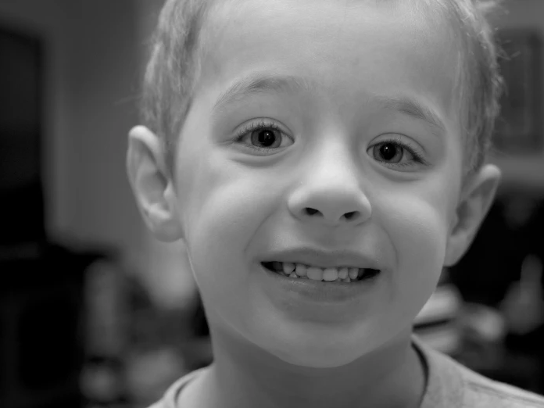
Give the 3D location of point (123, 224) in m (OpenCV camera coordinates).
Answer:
(-0.90, 0.13, 4.01)

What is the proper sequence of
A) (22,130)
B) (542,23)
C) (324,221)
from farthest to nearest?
(542,23) → (22,130) → (324,221)

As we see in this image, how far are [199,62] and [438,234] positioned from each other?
29 cm

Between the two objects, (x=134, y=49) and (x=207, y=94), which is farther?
(x=134, y=49)

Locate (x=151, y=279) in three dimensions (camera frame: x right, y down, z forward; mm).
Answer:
(-712, 445, 3888)

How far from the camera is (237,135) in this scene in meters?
0.63

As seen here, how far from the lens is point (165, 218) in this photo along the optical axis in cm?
74

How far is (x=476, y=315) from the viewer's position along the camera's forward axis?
2.72 metres

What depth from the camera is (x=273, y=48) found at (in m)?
0.60

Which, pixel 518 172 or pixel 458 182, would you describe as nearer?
pixel 458 182

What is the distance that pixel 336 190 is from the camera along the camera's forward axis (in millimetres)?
547

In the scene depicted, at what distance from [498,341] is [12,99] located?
7.22 feet

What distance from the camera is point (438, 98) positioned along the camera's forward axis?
0.62 meters

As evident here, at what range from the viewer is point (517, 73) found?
3589mm

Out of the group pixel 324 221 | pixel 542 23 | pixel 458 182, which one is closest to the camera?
pixel 324 221

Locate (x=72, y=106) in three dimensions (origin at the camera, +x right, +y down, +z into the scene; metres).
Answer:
(-1.22, -0.59, 4.02)

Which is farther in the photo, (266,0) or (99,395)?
(99,395)

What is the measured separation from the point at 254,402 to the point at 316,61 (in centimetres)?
35

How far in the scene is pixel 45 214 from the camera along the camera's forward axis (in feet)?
9.69

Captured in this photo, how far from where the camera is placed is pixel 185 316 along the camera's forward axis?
353cm

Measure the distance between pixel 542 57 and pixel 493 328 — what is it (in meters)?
1.69

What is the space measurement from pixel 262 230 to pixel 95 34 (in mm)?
3739

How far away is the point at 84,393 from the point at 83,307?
0.43 m
